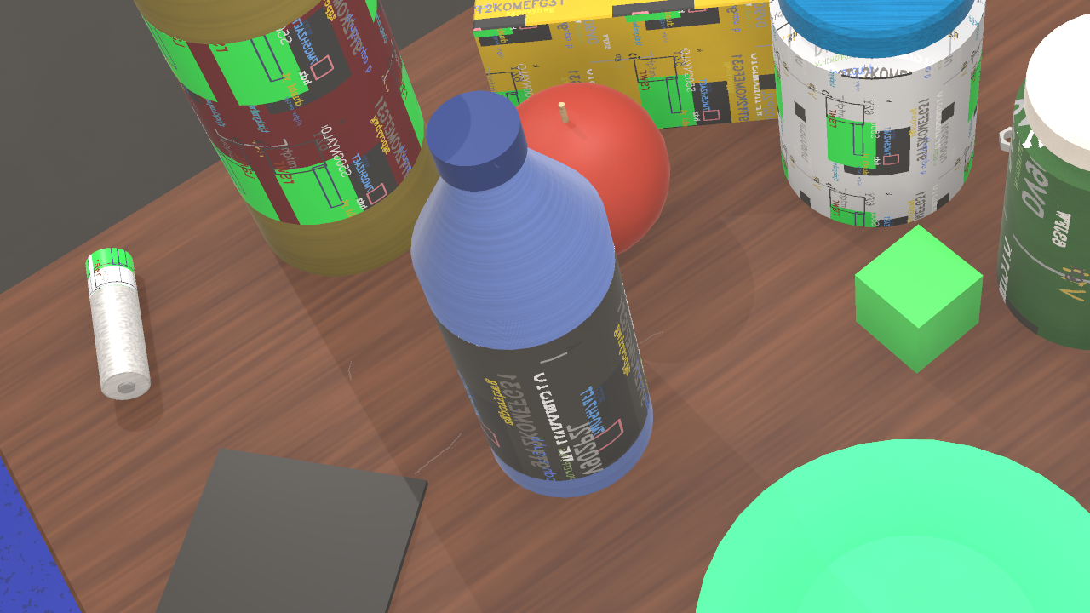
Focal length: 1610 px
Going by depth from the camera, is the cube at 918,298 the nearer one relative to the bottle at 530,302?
No.
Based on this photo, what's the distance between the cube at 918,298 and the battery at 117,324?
About 13 in apart.
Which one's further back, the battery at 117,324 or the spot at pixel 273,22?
The battery at 117,324, by depth.
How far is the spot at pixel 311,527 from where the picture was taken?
26 in or so.
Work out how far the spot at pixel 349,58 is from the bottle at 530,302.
I get 6 in.
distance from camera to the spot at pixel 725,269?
Roughly 27 in.
